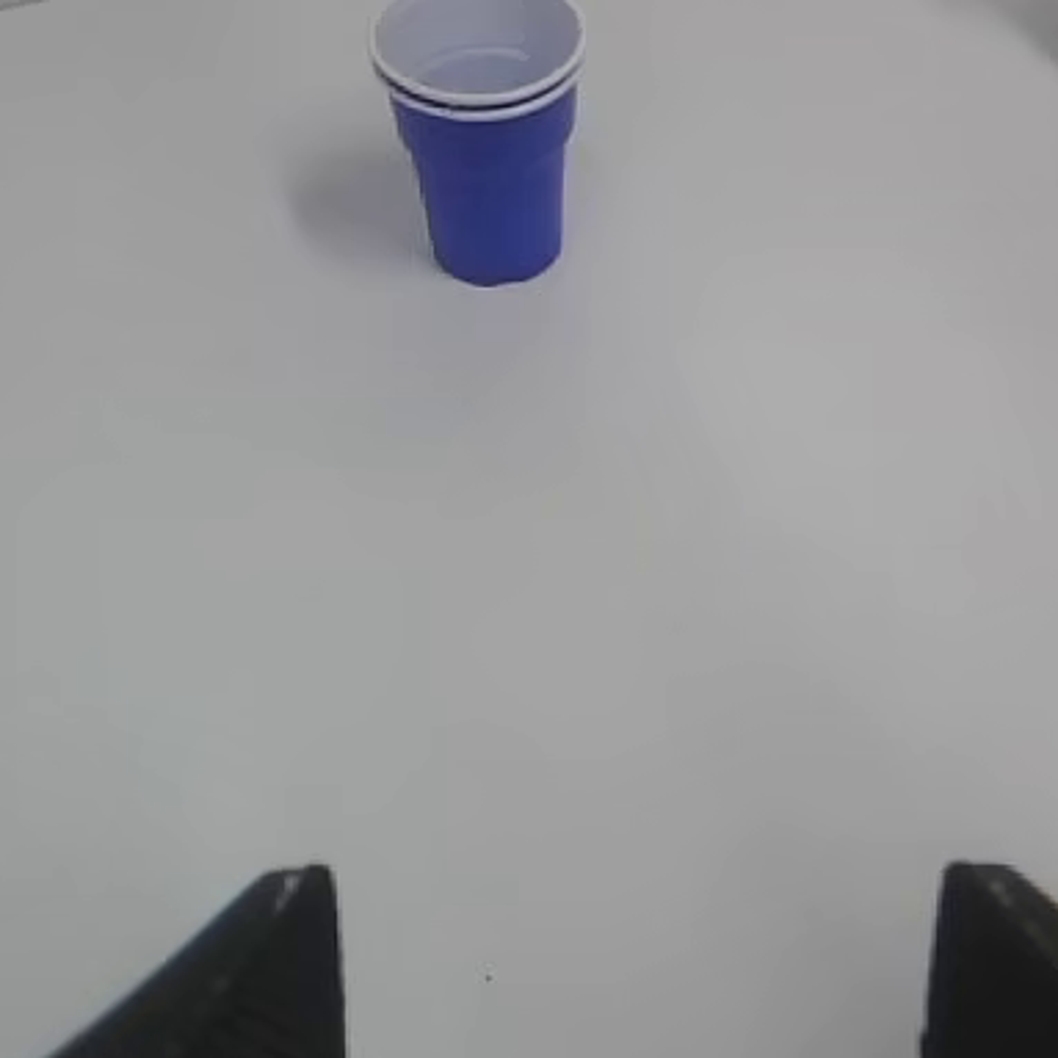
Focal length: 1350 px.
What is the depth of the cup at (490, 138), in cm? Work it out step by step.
Physical span ≈ 5.7 cm
Opposite edges: (401, 138), (570, 138)
Span in the image = 570 − 401 = 169 px
Depth = focal length × physical span / span in the image = 1350 × 5.7 / 169 = 45.5 cm
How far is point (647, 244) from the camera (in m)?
0.52
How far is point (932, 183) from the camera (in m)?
0.54
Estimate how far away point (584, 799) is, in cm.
38.8
